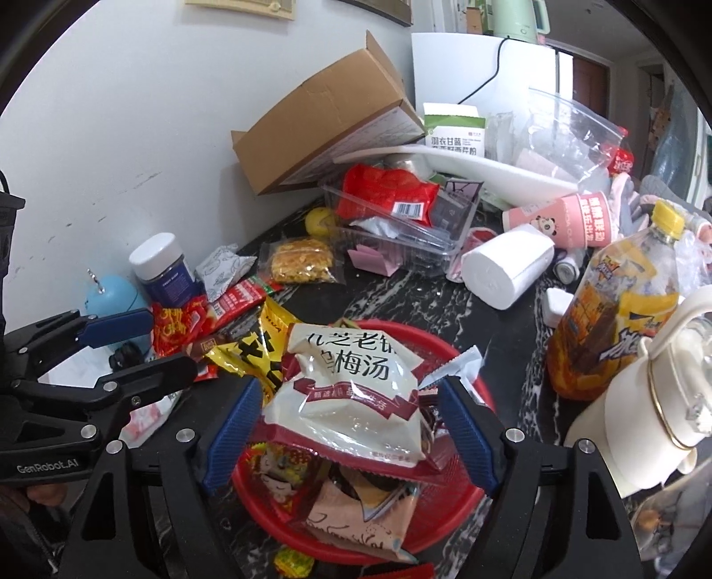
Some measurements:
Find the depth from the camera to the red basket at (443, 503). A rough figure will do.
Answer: The depth of the red basket at (443, 503) is 12 centimeters.
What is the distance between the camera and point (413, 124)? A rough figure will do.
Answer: The camera is separated from point (413, 124) by 33 centimeters.
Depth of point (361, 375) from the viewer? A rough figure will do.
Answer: The distance from the camera to point (361, 375) is 13 centimeters.
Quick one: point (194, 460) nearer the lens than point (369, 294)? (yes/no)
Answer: yes
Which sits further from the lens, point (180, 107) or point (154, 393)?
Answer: For point (154, 393) versus point (180, 107), the deeper object is point (180, 107).
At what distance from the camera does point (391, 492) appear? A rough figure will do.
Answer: From where the picture was taken, point (391, 492) is about 11 centimeters away.
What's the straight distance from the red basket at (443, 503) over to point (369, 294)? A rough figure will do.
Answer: The distance from the red basket at (443, 503) to point (369, 294) is 25 centimeters.
